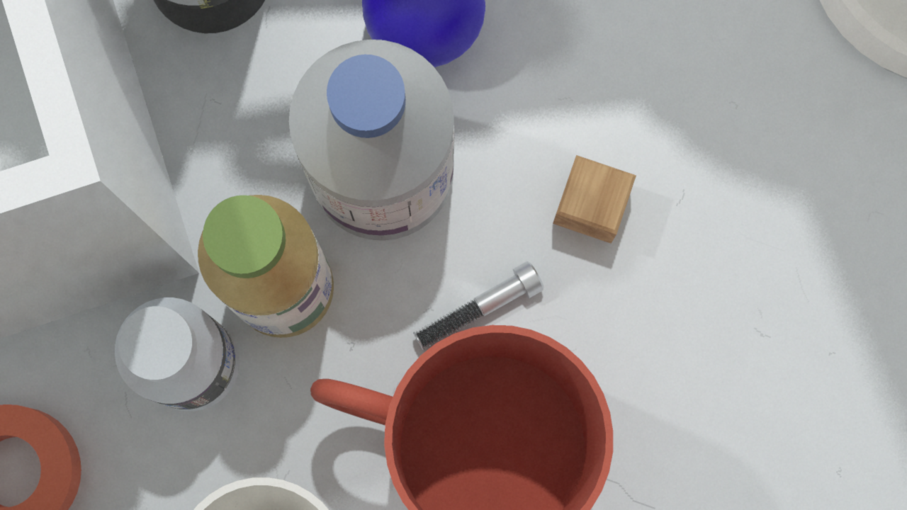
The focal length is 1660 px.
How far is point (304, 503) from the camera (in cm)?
69.0
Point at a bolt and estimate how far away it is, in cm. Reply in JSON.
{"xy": [484, 304], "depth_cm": 76.0}
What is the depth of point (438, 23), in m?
0.740
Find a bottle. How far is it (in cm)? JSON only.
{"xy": [176, 355], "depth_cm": 67.5}
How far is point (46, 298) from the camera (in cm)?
71.6
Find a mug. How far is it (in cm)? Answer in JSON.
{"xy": [489, 424], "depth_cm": 76.0}
